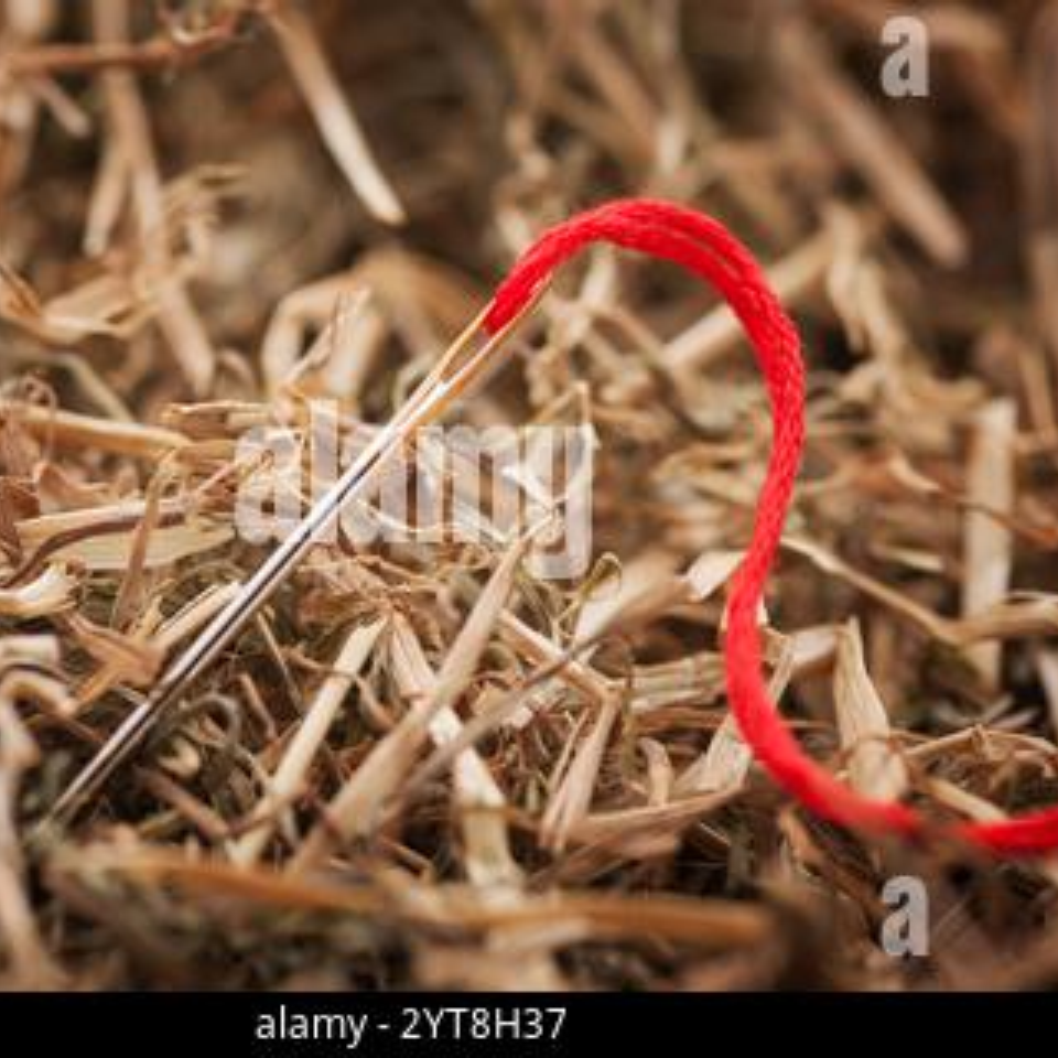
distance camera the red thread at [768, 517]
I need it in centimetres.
14.4
